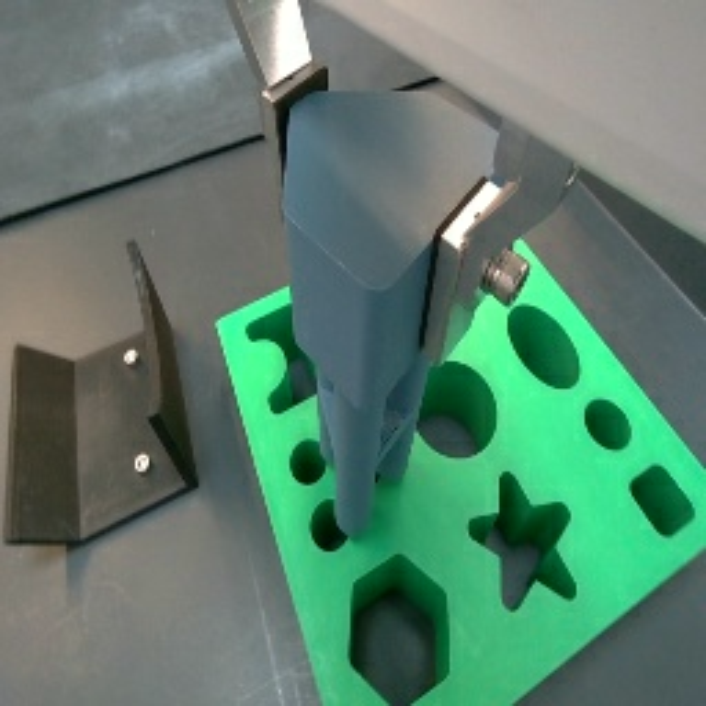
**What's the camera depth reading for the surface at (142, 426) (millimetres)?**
About 321 millimeters.

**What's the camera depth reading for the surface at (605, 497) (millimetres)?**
About 239 millimeters.

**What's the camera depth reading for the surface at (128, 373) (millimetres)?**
About 343 millimeters.

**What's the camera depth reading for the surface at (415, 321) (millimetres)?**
About 131 millimeters.

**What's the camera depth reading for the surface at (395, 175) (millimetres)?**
About 126 millimeters.

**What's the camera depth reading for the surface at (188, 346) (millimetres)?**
About 361 millimeters.

